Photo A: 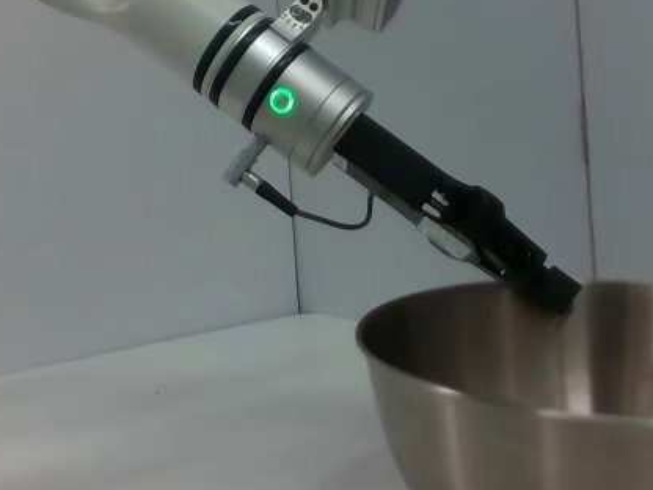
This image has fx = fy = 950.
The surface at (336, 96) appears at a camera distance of 47.5 centimetres.
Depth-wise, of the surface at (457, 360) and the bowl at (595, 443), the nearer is the bowl at (595, 443).
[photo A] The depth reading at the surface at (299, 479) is 53.5 centimetres.
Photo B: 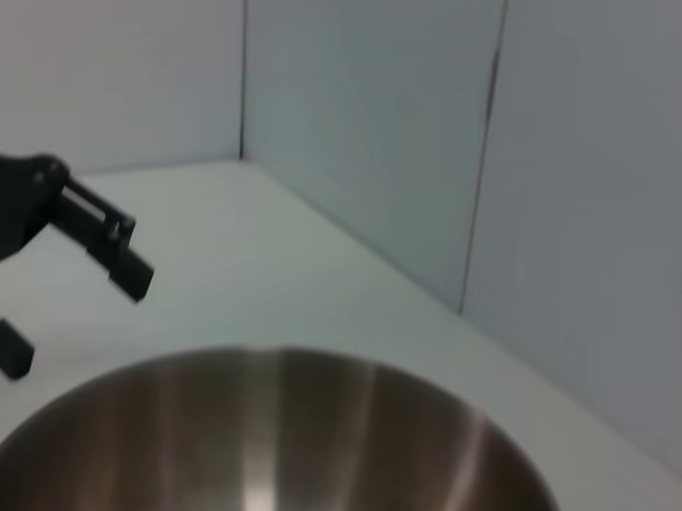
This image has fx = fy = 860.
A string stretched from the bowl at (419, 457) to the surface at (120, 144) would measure 57.8 centimetres.
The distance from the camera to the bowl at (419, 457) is 39.3 centimetres.
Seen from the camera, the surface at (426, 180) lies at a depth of 65.7 centimetres.
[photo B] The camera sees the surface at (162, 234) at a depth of 73.2 centimetres.
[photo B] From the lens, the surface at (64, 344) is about 56.5 centimetres away.
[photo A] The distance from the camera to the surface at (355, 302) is 97.1 centimetres.
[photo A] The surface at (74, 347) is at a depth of 88.9 centimetres.
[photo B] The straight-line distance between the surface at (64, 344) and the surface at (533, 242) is 31.5 centimetres.
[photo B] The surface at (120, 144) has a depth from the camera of 86.7 centimetres.
